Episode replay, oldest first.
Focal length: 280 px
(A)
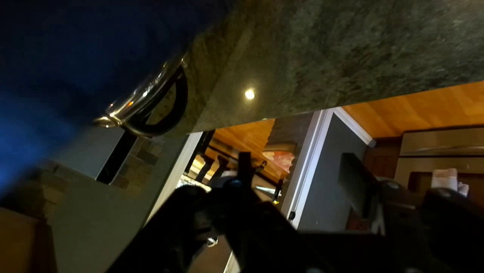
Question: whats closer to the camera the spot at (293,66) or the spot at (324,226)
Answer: spot at (293,66)

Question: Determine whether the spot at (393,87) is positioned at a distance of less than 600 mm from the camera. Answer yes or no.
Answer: yes

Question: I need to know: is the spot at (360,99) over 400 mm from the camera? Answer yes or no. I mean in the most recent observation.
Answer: yes

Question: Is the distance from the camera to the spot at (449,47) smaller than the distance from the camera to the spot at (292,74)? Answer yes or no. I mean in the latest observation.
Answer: yes

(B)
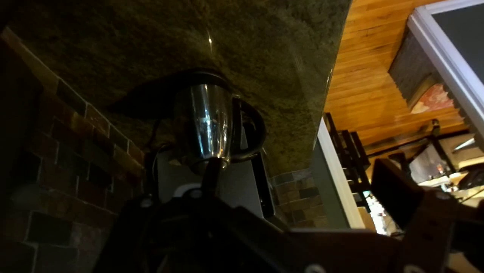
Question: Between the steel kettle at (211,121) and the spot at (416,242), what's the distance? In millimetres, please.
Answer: 539

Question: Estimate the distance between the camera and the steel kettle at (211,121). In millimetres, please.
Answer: 604

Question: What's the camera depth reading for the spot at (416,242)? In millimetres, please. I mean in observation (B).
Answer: 83

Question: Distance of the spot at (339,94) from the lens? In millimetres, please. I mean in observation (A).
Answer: 536

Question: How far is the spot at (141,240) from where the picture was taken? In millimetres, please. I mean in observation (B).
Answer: 88

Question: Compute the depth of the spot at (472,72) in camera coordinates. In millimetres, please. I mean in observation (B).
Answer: 1439

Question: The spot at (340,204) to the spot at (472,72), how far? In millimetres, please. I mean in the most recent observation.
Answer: 998

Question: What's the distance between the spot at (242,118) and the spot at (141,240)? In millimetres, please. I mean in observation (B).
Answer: 621

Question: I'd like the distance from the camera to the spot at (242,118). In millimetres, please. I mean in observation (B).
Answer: 703

